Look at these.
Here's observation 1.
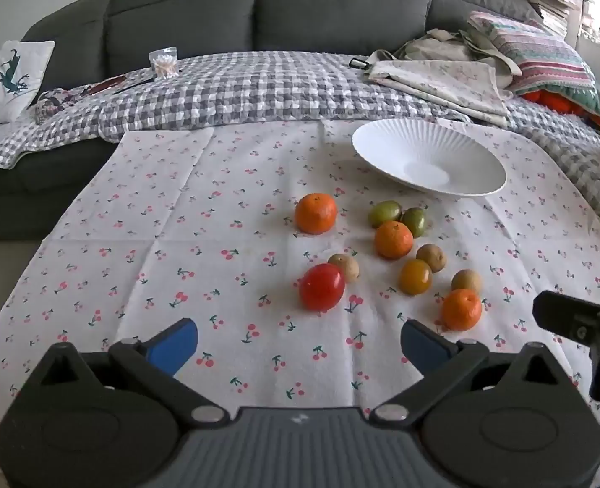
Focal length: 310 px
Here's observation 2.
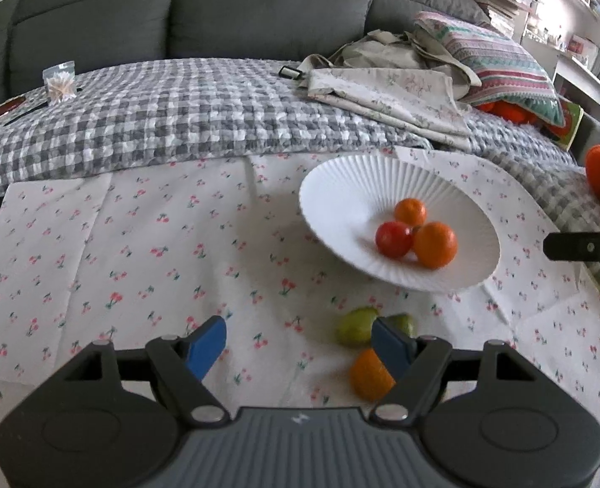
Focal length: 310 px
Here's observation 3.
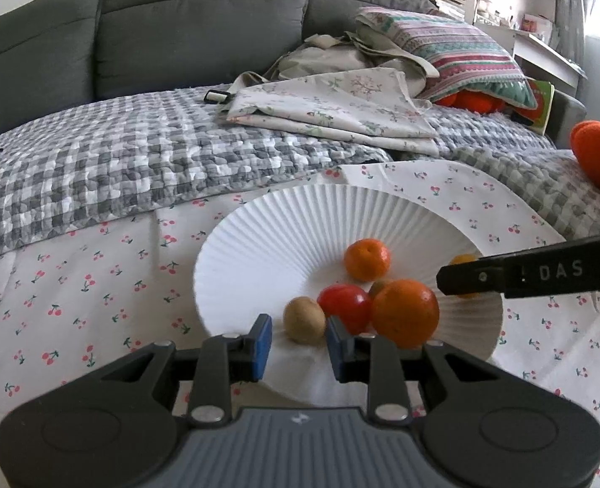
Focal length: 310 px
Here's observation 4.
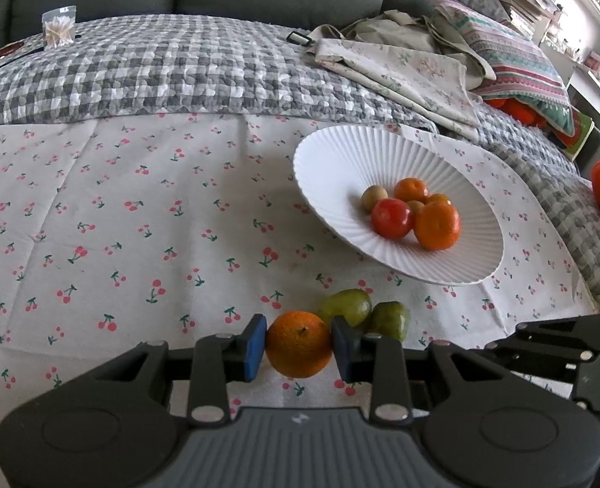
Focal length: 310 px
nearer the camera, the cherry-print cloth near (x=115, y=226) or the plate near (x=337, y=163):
The cherry-print cloth.
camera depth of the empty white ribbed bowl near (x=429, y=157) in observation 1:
42.3 centimetres.
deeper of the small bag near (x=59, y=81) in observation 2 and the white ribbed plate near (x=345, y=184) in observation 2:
The small bag.
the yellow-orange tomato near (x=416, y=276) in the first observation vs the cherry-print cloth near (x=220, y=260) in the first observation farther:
The cherry-print cloth.
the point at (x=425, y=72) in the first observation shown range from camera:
63.0 centimetres.
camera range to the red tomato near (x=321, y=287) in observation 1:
23.7 centimetres.
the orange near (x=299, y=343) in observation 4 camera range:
13.0 centimetres.
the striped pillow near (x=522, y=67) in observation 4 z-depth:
49.6 centimetres.
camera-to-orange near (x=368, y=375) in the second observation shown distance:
18.9 centimetres.
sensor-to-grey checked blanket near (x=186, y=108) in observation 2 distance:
39.6 centimetres.
